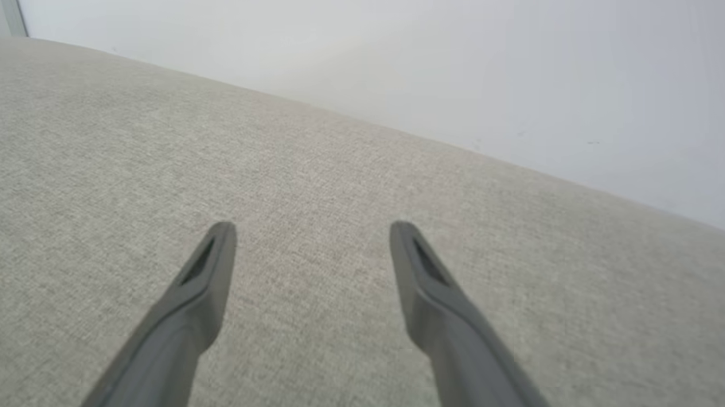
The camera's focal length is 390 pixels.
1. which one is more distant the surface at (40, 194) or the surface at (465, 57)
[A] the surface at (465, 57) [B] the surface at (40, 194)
A
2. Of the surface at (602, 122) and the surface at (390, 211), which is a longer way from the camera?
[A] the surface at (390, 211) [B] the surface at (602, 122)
B
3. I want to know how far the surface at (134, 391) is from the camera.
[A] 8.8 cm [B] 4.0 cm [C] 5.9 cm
C
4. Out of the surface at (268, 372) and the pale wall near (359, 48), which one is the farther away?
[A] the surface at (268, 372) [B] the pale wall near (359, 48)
B
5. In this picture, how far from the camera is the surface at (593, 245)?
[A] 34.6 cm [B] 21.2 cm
B
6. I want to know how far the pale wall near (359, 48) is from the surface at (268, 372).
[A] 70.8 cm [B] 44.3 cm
B
